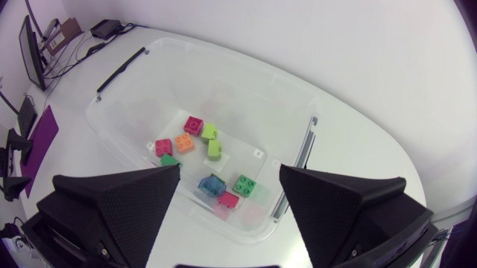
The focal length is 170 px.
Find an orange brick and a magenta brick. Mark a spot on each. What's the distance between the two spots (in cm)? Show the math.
Orange brick: pixel (184, 144), depth ≈ 32.2 cm
Magenta brick: pixel (194, 123), depth ≈ 34.4 cm
Gap in the image plane ≈ 4.6 cm
Depth gap = 34.4 - 32.2 = 2.2 cm
Straight-line distance = √(gap in the image plane² + depth gap²) = √(4.6² + 2.2²) = 5.1 cm
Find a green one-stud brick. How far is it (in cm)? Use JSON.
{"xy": [244, 186], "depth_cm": 28.5}
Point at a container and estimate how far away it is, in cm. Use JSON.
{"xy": [191, 78], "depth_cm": 28.4}
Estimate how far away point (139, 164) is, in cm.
14.8
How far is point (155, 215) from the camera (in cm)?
7.0
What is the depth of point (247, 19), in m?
0.399
